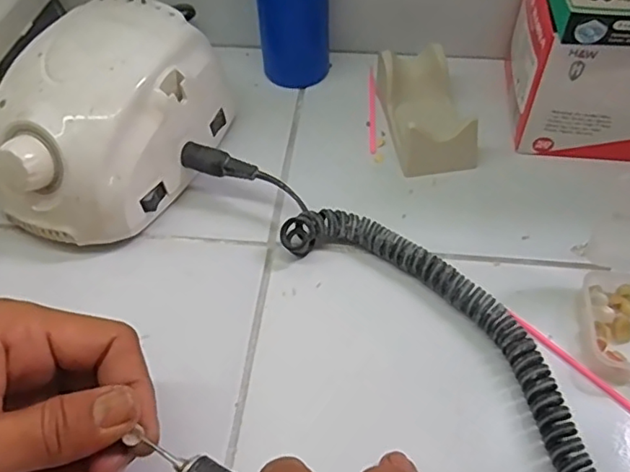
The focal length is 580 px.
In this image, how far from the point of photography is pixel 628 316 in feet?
0.971

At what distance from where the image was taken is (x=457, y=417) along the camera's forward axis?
269mm

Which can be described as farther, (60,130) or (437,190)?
(437,190)

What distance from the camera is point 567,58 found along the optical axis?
316 mm

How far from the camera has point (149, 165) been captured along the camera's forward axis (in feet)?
1.066

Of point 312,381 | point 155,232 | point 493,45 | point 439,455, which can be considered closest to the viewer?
point 439,455

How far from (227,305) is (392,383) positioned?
0.320ft

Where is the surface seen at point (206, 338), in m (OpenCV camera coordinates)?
(-0.057, 0.054, 0.303)

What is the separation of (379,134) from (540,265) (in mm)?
137

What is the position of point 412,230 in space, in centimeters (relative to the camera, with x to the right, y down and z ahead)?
(5.7, -0.3, 34.1)

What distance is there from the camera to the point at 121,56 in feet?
1.051

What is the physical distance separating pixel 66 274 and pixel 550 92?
299 mm

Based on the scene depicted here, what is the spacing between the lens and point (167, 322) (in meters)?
0.310

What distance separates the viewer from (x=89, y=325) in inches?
9.53

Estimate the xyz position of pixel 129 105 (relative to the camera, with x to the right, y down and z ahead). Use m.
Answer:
(-0.100, -0.070, 0.313)

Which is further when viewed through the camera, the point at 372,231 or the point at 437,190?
the point at 437,190

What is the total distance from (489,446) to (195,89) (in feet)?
0.822

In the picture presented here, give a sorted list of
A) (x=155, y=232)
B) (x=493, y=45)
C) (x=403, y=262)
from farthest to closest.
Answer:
(x=493, y=45) → (x=155, y=232) → (x=403, y=262)

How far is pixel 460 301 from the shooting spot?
29.7 cm

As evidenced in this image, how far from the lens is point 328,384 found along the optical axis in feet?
0.932

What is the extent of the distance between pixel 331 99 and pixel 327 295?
0.165m

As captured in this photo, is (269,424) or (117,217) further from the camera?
(117,217)

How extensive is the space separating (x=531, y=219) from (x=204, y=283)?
0.640ft
